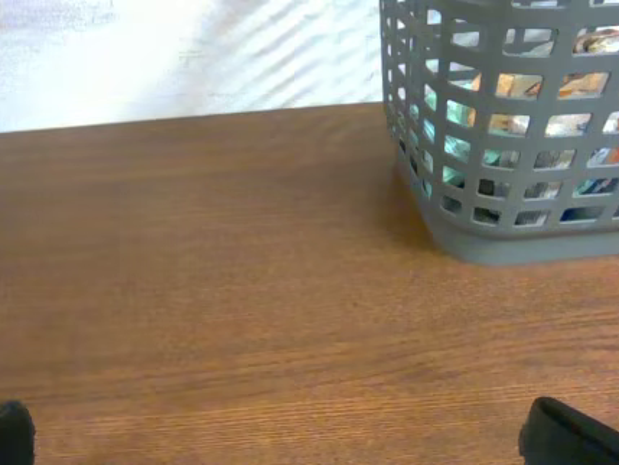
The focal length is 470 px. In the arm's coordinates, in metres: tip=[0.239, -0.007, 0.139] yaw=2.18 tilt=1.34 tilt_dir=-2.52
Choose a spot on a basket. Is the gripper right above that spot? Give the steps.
Basket: pixel (572, 103)
Where the gripper would land: below the image
Error right in the image: about 0.147 m
Error up in the image: about 0.193 m
Image right, in the arm's axes = (cos(yaw), sin(yaw)) = (cos(2.18), sin(2.18)) = (-0.572, 0.820)
Image up, in the arm's axes = (-sin(yaw), cos(yaw)) = (-0.820, -0.572)
Move = error right * image right + error up * image up = 0.147 * (-0.572, 0.820) + 0.193 * (-0.820, -0.572) = (-0.242, 0.010) m
New position = tip + move = (0.239, -0.007) + (-0.242, 0.010) = (-0.003, 0.003) m
Length of the move = sqrt((-0.242)^2 + 0.010^2) = 0.242 m
Lined up (within 0.02 m)? 0.242 >= 0.02, so no
